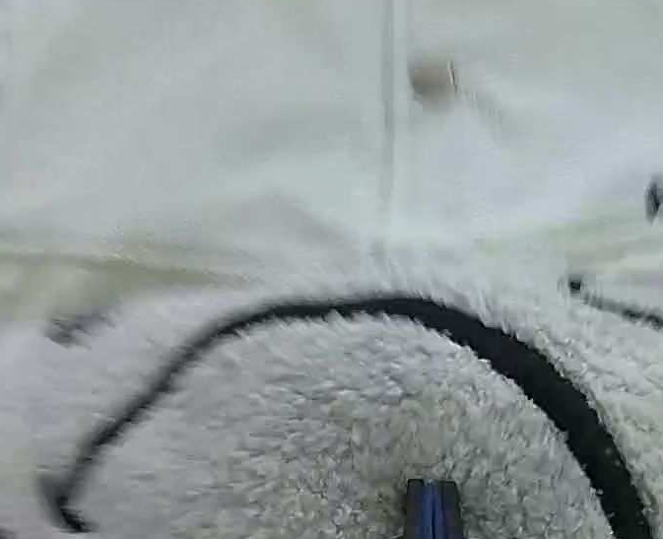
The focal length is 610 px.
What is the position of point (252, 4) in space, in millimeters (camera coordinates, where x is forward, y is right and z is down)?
(227, -34, -107)

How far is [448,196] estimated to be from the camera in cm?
18.3

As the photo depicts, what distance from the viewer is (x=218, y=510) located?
15.2cm

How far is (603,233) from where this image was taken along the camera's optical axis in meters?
0.162

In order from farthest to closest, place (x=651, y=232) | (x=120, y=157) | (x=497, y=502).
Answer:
(x=120, y=157), (x=651, y=232), (x=497, y=502)

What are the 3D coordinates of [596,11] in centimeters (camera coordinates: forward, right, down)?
(18.1, 8.6, -9.2)

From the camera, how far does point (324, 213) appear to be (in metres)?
0.194

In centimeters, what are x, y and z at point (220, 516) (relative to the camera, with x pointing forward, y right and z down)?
(15.1, -3.2, 6.5)

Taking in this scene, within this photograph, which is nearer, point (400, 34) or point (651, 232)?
point (651, 232)

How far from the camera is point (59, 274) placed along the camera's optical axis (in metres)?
0.209

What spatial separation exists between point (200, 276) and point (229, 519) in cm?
7.7

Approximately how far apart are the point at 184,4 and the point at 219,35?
3.0cm

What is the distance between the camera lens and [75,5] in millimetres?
263

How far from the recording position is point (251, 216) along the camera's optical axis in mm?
201

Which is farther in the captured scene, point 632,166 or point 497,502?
point 632,166

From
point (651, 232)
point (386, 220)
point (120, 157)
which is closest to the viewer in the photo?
point (651, 232)

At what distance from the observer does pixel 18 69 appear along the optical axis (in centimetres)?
25.3

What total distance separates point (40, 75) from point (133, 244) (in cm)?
11.5

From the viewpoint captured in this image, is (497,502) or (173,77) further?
(173,77)

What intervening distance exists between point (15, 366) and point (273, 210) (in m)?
0.110

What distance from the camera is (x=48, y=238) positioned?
21.3 centimetres

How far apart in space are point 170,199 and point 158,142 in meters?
0.027
